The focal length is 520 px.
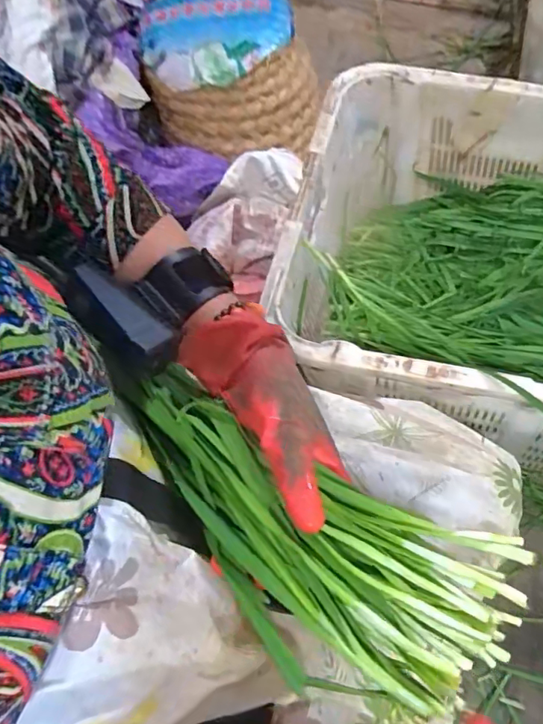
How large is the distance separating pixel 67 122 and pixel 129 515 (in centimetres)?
23.3

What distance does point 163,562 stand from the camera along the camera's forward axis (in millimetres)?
326

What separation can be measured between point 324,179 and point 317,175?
0.023 m

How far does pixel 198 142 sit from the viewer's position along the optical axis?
124.7cm

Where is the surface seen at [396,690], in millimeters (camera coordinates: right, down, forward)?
(64, 171, 237)

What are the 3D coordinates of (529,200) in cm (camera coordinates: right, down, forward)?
(41.5, -24.5, 80.5)

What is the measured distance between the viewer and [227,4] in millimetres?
1181

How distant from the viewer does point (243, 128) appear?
1.189m

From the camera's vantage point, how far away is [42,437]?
235mm

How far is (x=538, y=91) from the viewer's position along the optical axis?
0.746 metres

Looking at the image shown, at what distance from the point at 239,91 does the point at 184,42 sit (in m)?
0.129

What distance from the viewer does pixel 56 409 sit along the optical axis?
241mm

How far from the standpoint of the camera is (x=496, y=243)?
0.784 metres

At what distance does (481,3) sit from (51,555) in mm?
1698

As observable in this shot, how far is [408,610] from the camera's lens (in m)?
0.260

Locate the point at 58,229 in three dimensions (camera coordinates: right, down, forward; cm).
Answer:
(-11.5, -7.0, 37.5)

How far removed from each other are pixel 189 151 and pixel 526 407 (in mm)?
833

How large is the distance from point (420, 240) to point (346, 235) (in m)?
0.133
